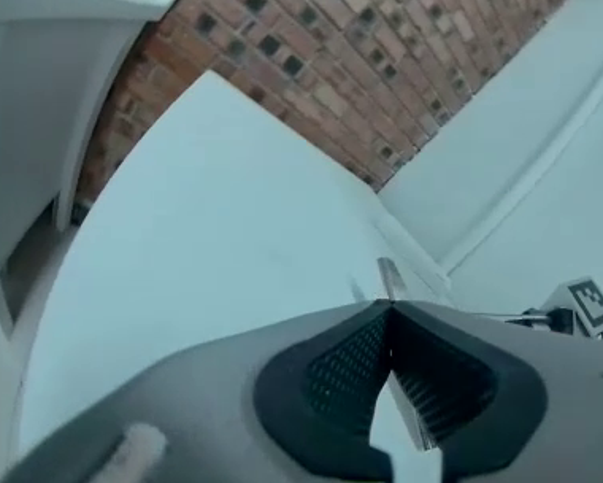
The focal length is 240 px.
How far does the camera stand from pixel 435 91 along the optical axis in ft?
1.886

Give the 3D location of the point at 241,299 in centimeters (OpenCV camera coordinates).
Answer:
(-4.7, 4.5, 19.7)

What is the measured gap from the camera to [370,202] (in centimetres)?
63.9

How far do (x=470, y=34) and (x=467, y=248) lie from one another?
68.2 cm

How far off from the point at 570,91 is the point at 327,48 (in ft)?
2.352

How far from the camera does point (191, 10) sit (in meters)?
0.405

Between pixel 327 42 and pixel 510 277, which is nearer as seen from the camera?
pixel 510 277

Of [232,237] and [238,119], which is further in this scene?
[238,119]

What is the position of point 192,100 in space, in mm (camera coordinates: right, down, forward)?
(-175, -196, 327)

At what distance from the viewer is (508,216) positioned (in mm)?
429

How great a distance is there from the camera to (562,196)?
0.322 m

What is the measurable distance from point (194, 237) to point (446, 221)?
1.999 feet

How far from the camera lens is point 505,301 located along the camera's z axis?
0.400m

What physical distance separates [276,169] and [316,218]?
10.3 cm

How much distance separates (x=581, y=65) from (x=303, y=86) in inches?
33.99

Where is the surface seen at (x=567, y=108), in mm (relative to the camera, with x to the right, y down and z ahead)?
(684, -329, 307)

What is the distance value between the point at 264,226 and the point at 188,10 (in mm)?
559

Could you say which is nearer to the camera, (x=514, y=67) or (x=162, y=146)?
(x=162, y=146)

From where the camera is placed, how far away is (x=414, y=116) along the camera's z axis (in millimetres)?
638

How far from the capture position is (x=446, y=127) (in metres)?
0.651

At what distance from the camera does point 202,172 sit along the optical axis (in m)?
0.252
